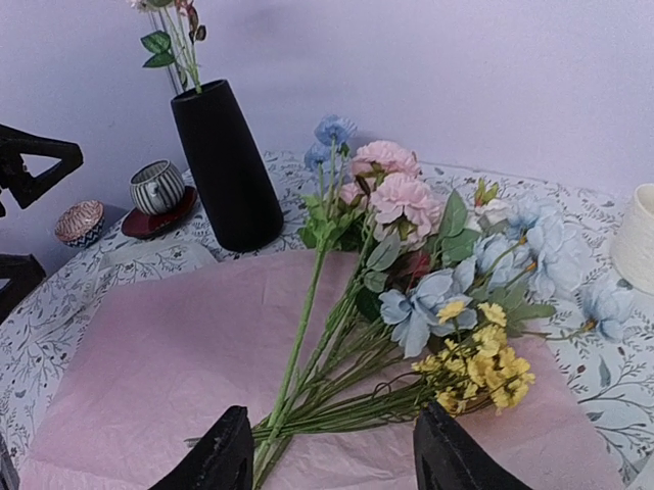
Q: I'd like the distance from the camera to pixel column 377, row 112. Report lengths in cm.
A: The depth is 54.7 centimetres.
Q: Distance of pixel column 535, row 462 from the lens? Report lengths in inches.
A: Looks like 7.0 inches.
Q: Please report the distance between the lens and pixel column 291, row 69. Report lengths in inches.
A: Approximately 22.7 inches.
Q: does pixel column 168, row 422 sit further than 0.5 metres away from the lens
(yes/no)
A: No
